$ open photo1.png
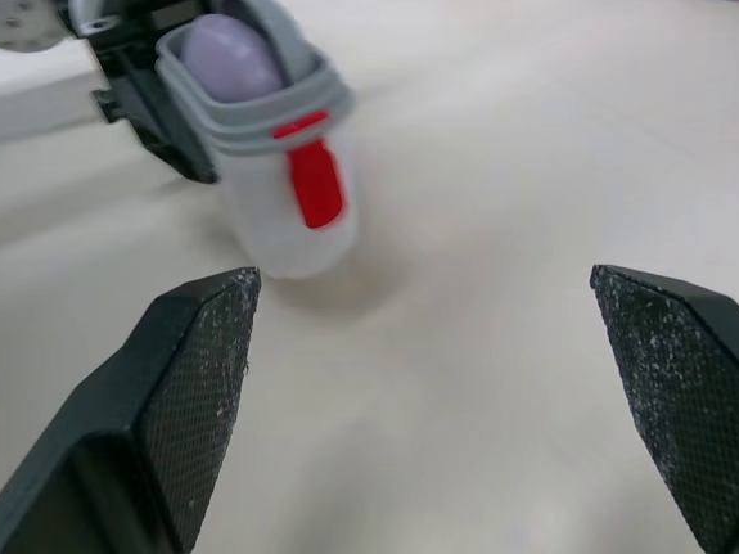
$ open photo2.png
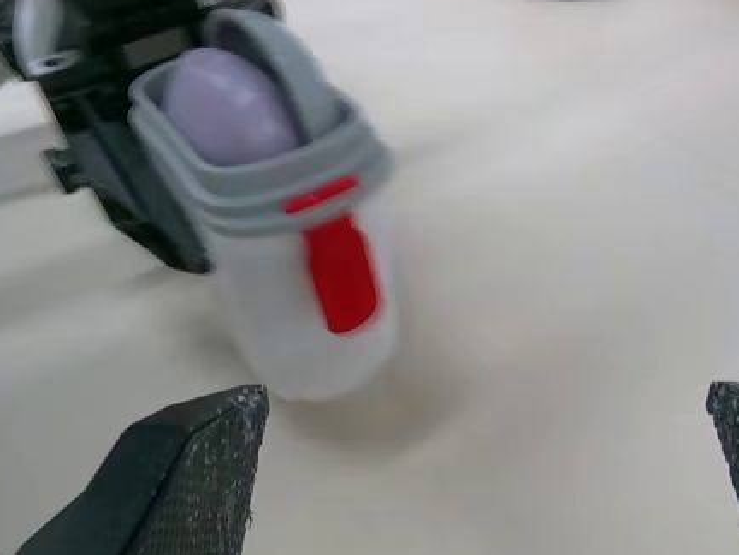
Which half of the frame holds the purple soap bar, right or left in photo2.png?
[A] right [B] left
[B] left

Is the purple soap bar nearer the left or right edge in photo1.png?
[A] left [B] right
[A] left

